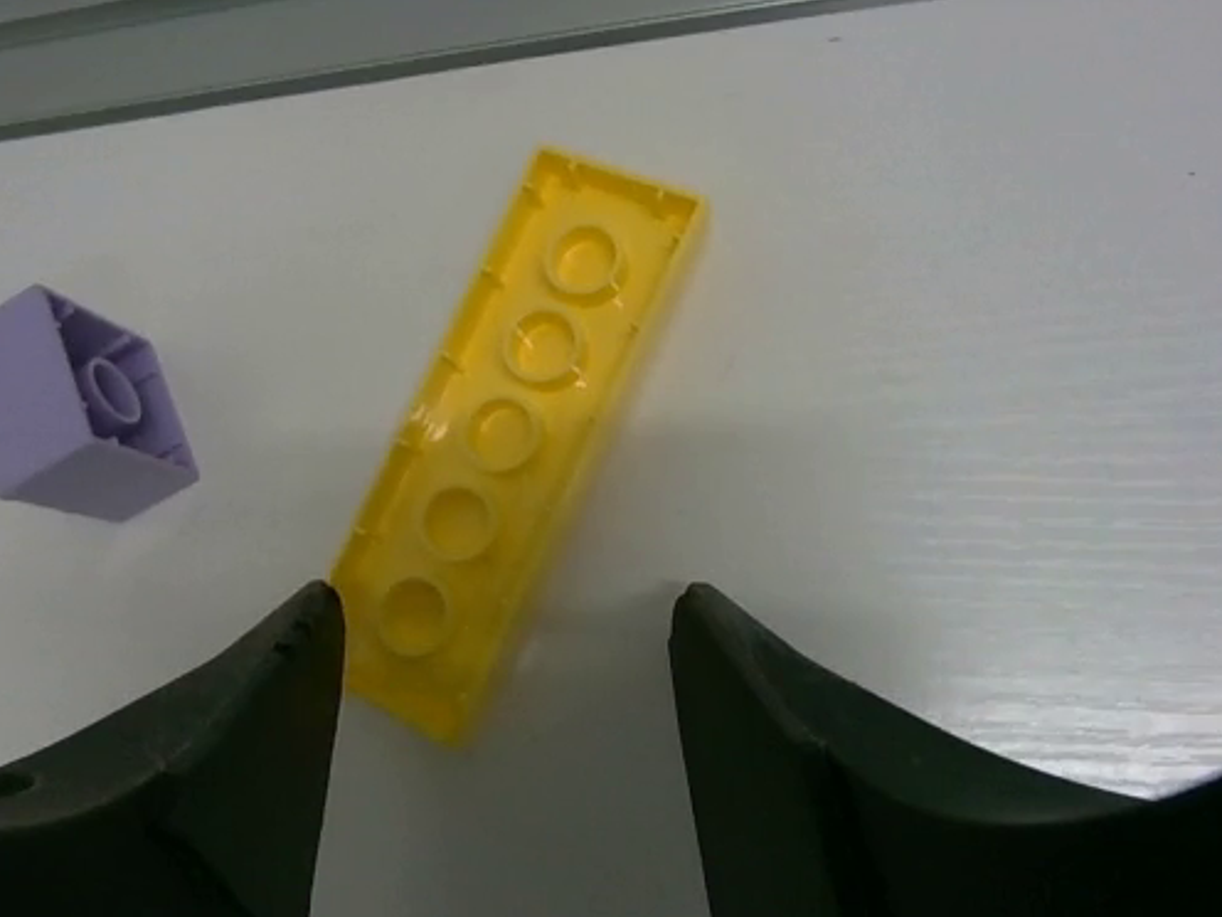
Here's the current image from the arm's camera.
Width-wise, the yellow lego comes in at 0.031 metres.
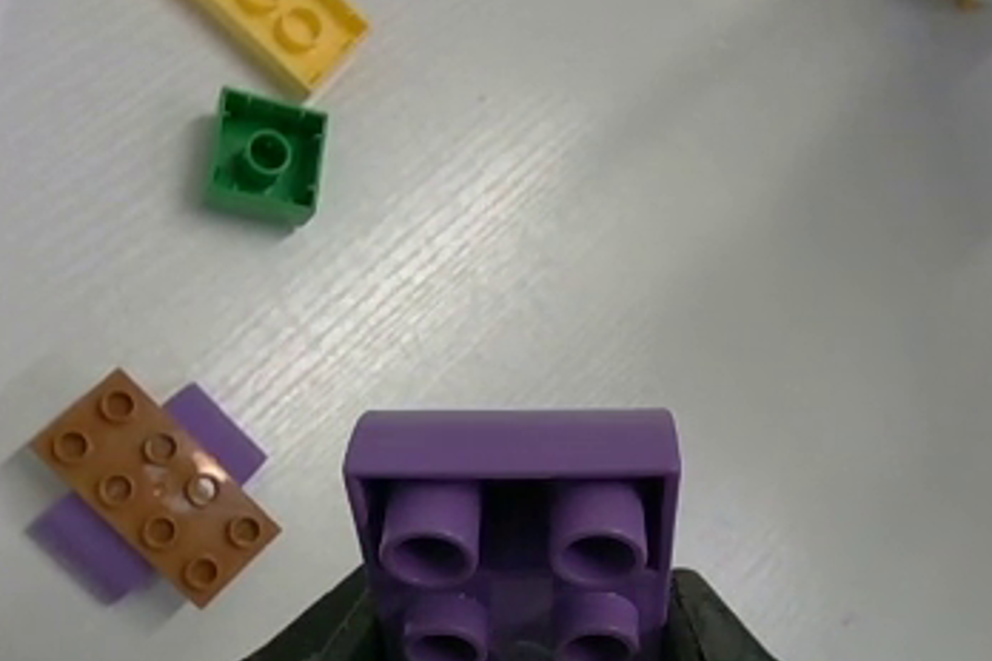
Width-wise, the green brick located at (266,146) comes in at 0.031 metres.
